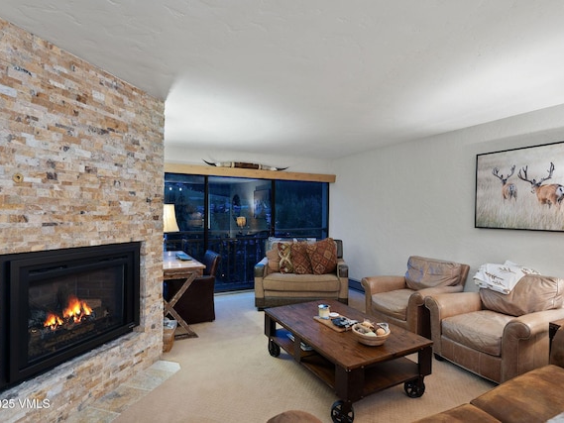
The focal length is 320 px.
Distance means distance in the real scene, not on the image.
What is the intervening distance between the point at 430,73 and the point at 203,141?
324cm

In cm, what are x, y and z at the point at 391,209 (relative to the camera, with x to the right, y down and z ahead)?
(164, -3, 473)

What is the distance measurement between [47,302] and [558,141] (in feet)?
14.1

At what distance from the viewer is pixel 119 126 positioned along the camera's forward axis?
250 cm

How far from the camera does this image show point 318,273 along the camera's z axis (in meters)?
4.49

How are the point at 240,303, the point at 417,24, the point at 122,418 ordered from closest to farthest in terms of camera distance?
the point at 417,24, the point at 122,418, the point at 240,303

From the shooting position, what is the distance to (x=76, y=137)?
2192 mm

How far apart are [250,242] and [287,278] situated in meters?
1.69

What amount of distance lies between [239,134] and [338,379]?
3.12 metres

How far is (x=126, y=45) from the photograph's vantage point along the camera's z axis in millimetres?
1988

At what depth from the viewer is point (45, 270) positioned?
206cm

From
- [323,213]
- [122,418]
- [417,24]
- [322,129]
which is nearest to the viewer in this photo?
[417,24]

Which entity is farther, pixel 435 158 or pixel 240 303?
pixel 240 303

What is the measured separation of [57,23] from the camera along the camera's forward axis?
70.4 inches

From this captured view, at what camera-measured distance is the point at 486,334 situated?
2.50 m

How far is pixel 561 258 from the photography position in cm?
280

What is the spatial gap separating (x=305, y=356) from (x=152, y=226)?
172 cm

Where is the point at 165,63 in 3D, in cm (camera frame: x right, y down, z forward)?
(-80, -101, 222)

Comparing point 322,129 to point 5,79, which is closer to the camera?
point 5,79

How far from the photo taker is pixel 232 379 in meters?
2.63

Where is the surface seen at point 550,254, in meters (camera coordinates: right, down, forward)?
(2.51, 0.40, 2.88)

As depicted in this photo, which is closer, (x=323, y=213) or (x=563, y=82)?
(x=563, y=82)

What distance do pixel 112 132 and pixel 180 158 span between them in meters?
2.74
